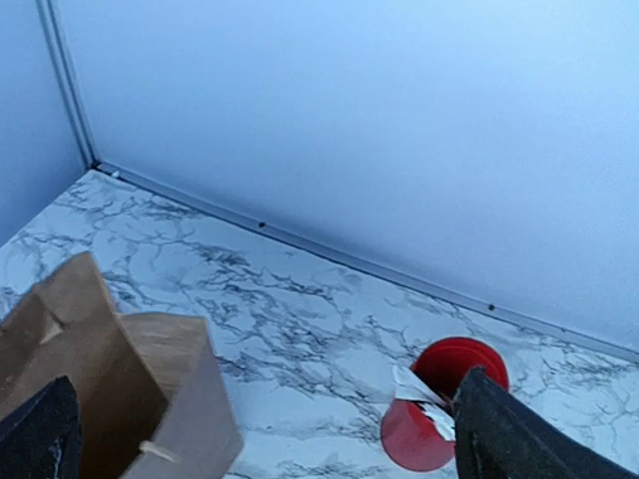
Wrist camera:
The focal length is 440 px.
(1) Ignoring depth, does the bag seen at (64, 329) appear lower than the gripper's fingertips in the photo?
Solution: No
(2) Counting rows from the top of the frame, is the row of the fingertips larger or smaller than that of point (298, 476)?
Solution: Smaller
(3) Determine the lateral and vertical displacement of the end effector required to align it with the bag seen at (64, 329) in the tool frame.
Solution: Left by 4.4 inches / down by 3.2 inches
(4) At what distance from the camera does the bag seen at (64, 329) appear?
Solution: 8.7 inches
